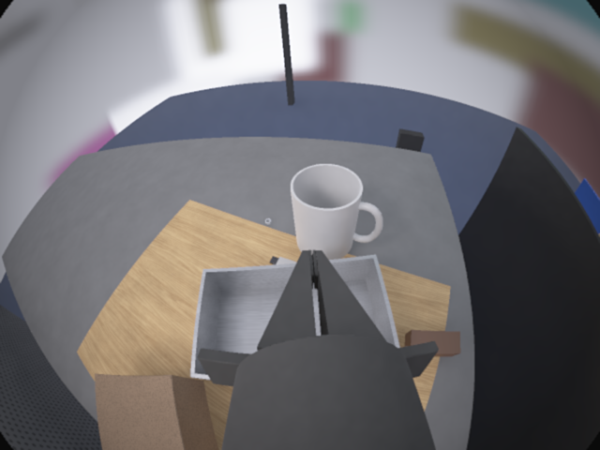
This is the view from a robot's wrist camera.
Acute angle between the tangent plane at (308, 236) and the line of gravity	0 deg
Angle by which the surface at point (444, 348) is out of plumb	89 deg
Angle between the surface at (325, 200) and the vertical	0 deg
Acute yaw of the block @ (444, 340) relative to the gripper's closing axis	13 deg
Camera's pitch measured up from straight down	40 deg
